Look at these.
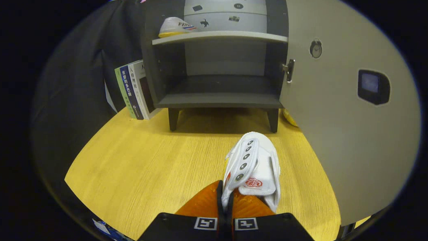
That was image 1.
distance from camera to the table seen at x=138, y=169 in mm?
293
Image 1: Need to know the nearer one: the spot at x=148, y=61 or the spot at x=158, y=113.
spot at x=148, y=61
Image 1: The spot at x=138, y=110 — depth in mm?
475
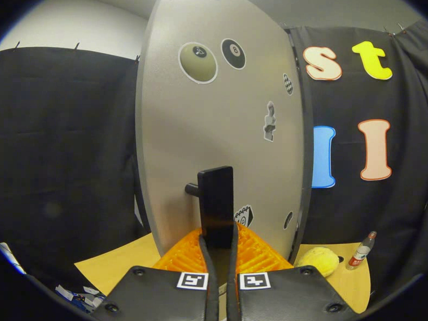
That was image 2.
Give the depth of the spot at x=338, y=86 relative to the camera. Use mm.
569
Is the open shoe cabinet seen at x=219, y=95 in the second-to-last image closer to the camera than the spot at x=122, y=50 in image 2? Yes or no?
yes
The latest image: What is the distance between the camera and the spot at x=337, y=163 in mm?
617
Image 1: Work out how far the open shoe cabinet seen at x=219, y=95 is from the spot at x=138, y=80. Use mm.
299
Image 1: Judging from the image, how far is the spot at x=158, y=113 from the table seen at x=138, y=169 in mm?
309
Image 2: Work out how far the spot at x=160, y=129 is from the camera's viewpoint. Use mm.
118
